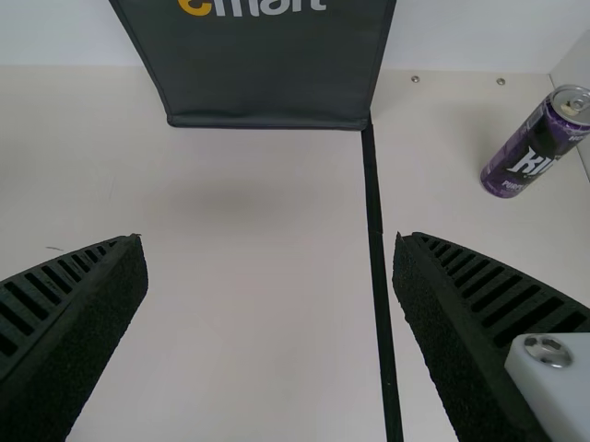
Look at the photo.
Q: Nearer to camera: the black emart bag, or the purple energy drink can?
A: the purple energy drink can
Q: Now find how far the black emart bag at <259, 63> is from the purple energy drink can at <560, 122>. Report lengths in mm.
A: 334mm
